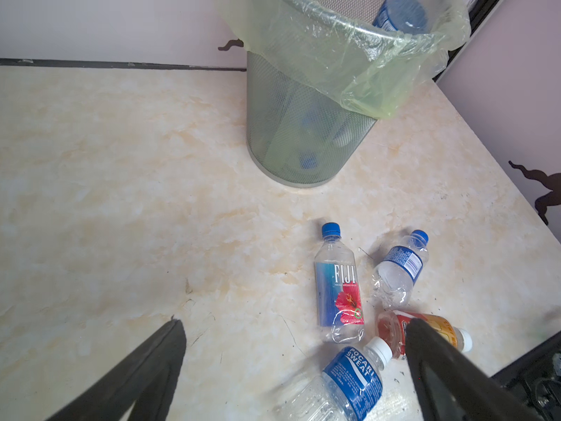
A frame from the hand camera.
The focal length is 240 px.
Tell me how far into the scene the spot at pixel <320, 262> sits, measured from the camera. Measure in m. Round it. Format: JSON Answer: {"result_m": 0.36}
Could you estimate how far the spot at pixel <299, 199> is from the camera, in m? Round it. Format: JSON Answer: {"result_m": 0.44}
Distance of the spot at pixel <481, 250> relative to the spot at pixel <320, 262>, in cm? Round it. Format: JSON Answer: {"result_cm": 37}
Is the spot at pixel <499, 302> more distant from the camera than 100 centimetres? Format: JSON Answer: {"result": false}
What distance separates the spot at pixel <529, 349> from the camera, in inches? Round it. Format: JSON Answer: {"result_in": 16}
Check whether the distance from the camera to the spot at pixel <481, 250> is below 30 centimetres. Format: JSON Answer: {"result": false}
